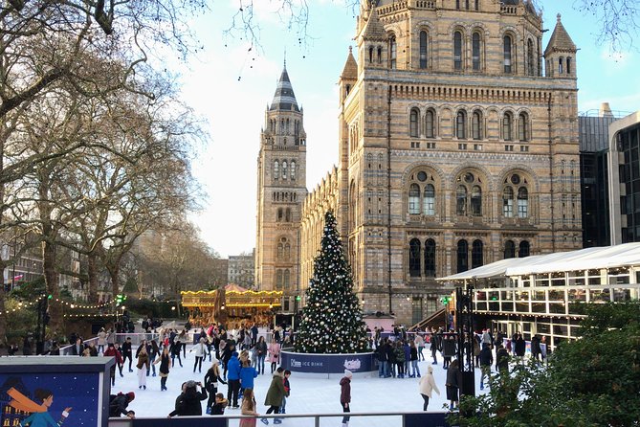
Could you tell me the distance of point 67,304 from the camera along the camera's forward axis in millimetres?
40094

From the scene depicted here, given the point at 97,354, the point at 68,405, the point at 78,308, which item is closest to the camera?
the point at 68,405

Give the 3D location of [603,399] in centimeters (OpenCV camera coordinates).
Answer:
(312, 205, 755)

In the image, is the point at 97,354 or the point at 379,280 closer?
the point at 97,354

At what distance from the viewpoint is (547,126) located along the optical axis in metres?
48.4

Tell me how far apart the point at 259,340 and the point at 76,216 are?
38.7 feet

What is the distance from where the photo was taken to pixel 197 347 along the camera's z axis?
2655 cm

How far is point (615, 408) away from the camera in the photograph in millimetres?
7758

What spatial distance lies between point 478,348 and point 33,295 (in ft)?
104

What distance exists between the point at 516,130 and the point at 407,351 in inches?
1084

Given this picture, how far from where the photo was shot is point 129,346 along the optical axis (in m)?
26.9

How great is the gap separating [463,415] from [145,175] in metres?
26.9

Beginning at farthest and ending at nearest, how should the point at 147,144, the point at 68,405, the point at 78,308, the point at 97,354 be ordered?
the point at 78,308 > the point at 147,144 > the point at 97,354 > the point at 68,405

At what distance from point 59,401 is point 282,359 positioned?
17053 mm

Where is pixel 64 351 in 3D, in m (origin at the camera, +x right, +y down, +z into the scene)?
(-9.91, 5.36, 26.62)

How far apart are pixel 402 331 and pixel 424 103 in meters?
20.3

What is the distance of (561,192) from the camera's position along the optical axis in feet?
155

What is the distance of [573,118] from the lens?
159 ft

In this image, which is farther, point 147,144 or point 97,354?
point 147,144

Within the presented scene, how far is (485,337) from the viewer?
28.6 meters

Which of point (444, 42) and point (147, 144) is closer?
point (147, 144)

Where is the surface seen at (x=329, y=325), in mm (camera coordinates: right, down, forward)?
(352, 4098, 25234)

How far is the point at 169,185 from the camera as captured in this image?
123ft
